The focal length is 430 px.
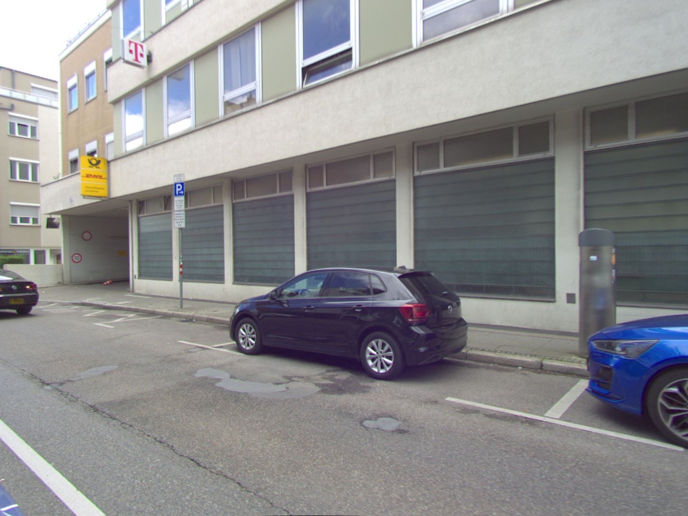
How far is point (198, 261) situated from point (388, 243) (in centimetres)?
803

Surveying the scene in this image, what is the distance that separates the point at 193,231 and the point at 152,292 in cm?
384

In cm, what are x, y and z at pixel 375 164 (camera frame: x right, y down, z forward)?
(77, -225, 1074)

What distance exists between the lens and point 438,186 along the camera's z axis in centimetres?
964

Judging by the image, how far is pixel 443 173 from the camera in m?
9.48

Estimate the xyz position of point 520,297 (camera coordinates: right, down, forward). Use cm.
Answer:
(343, 76, 864)

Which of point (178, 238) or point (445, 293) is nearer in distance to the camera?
point (445, 293)

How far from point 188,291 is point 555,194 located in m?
12.5

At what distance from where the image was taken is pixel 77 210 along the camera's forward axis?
2087 cm

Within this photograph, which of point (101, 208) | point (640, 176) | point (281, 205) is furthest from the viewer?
point (101, 208)

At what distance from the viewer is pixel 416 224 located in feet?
32.8

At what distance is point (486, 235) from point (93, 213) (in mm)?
21563

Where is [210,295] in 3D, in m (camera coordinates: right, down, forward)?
(-4.71, 1.29, 14.83)

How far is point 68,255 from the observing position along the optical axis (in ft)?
78.9

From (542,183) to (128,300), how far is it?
48.3ft

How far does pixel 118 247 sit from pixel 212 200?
15.2m

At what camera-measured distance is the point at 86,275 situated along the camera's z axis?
24816 mm

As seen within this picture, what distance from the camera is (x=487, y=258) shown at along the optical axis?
906 cm

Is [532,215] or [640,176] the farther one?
[532,215]

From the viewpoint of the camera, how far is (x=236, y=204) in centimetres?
1402

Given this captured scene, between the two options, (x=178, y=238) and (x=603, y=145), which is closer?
(x=603, y=145)

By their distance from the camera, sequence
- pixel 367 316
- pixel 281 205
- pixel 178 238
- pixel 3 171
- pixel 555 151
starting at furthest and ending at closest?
pixel 3 171
pixel 178 238
pixel 281 205
pixel 555 151
pixel 367 316

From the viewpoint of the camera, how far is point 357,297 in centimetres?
577
